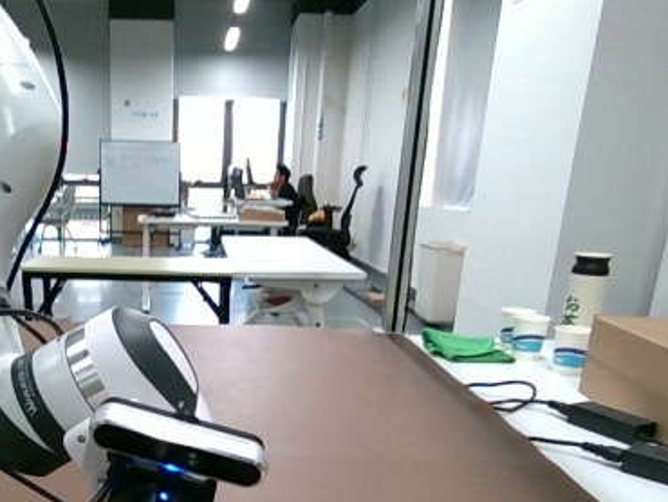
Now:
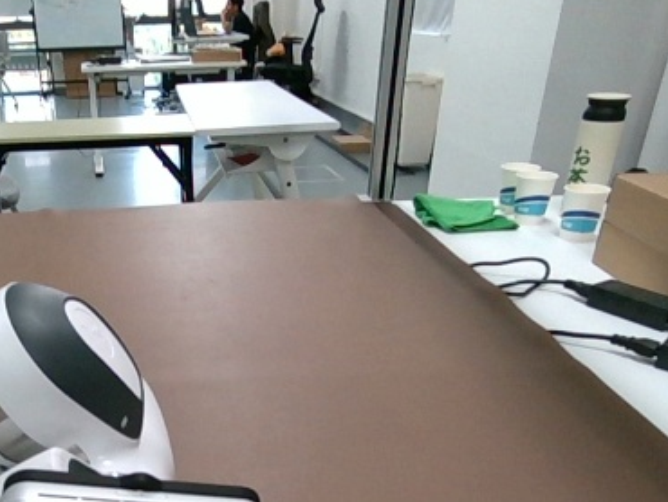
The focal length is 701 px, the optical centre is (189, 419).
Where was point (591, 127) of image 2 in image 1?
[578, 279]
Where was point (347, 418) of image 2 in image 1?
[337, 486]
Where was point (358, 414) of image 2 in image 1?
[347, 485]
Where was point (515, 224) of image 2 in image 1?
[512, 358]
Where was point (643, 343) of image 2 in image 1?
[610, 450]
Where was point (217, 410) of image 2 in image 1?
hidden
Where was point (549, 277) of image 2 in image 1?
[535, 397]
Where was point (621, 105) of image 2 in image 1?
[605, 262]
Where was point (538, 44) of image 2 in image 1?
[549, 218]
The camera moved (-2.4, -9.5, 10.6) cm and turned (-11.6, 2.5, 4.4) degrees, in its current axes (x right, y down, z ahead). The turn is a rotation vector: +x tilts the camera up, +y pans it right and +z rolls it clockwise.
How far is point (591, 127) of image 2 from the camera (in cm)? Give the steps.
In image 1: (578, 279)
Lens distortion: small
With the camera's turn undone = (578, 279) rotated by (11.6, -2.5, -4.4) degrees = (546, 98)
Parallax in x = 546 - 591 = -45 px
Pixels from centre = 546 - 189 = 357 px
Depth = (focal length * move right - pixels from centre * move ahead) / parallax = (701 * (-2.4) - 357 * 10.6) / (-45) = (-1682.4 - 3784.2) / (-45) = -5466.6 / (-45) = 121.5 cm
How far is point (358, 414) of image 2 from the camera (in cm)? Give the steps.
In image 1: (347, 485)
Lens distortion: small
With the camera's turn undone = (347, 485) rotated by (11.6, -2.5, -4.4) degrees = (315, 332)
Parallax in y = 332 - 414 = -82 px
Pixels from centre = 332 - 419 = -87 px
Depth = (focal length * move down - pixels from centre * move ahead) / parallax = (701 * (-9.5) - (-87) * 10.6) / (-82) = (-6659.5 - (-922.2)) / (-82) = -5737.3 / (-82) = 70.0 cm
